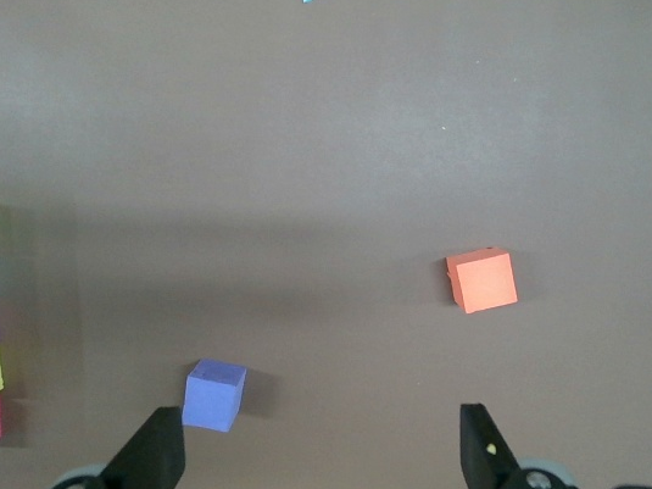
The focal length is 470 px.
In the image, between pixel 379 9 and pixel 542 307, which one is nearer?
pixel 379 9

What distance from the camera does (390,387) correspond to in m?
0.615

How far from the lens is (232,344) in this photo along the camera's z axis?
62.0 cm

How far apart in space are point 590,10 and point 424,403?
1.718 ft

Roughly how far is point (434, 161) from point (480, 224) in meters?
0.098

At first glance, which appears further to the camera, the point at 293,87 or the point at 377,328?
the point at 377,328

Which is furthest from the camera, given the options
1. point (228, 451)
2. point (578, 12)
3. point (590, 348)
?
point (228, 451)

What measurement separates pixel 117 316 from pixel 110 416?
0.140 metres

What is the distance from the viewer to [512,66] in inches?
21.45

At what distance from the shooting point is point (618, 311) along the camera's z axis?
0.580m

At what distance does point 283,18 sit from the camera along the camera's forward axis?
1.821 ft

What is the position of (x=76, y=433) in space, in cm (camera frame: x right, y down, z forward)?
(-33.6, 25.5, 65.4)

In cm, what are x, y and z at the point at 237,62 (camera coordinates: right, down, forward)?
(-10.6, -21.7, 56.6)

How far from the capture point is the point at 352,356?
61.2 centimetres

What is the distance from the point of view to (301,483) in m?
0.644

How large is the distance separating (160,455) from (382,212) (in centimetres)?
47.2

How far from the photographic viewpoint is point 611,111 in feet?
1.785

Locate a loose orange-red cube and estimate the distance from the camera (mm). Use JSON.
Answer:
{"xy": [483, 281], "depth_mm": 527}
